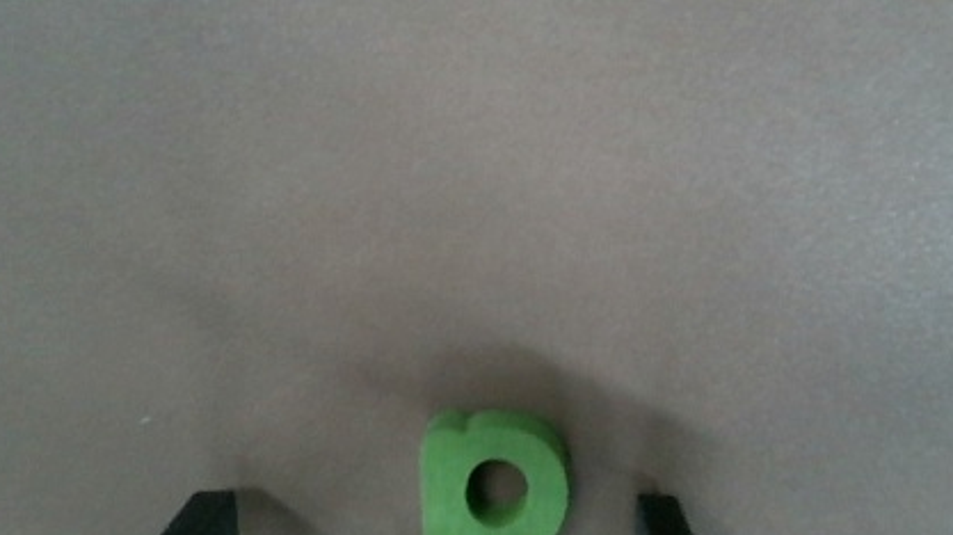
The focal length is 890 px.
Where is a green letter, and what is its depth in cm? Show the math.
Position in the image: (465, 531)
Endpoints: (423, 510), (565, 510)
Apparent span = 565 - 423 = 142 px
Actual span ≈ 2.3 cm
Depth = focal length * actual span / apparent span = 890 * 2.3 / 142 = 14.4 cm
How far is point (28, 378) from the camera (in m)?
0.152
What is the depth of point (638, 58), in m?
0.140
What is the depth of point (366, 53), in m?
0.141
